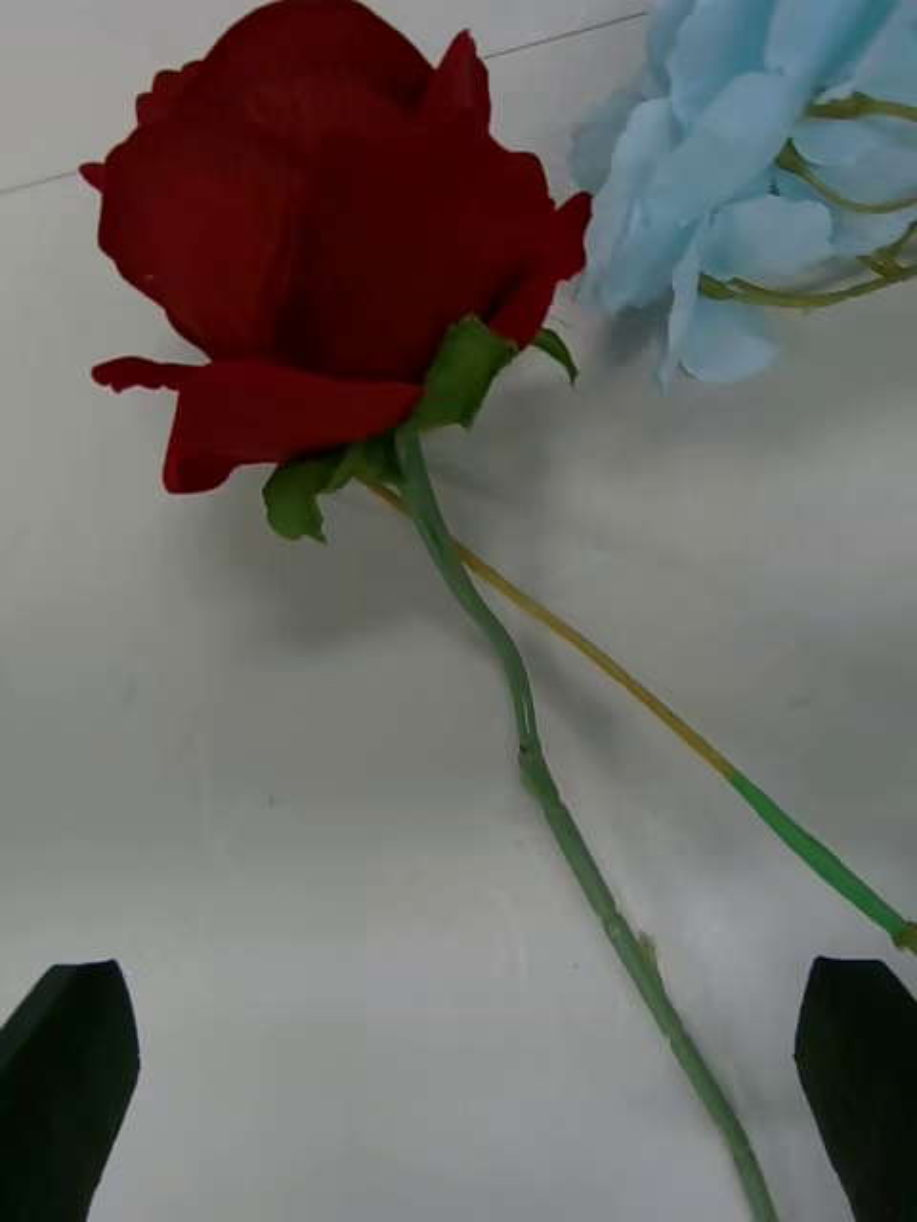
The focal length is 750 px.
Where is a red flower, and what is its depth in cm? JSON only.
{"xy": [316, 210], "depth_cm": 10.2}
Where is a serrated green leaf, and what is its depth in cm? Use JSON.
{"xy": [469, 358], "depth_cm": 11.4}
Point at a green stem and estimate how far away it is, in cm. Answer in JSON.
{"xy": [650, 990], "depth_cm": 17.4}
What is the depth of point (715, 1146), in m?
0.174
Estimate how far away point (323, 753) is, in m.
0.183
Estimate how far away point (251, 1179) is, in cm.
19.3
